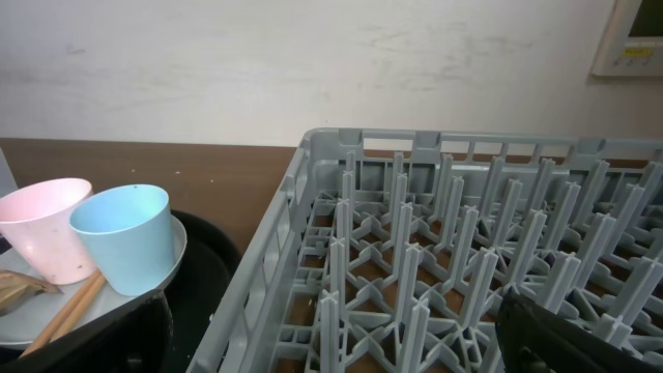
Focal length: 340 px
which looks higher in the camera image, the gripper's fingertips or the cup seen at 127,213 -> the cup seen at 127,213
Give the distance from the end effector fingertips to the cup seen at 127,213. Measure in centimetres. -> approx. 28.0 centimeters
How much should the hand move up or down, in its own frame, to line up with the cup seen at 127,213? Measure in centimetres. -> 7.9 centimeters down
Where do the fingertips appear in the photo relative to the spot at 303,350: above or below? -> above
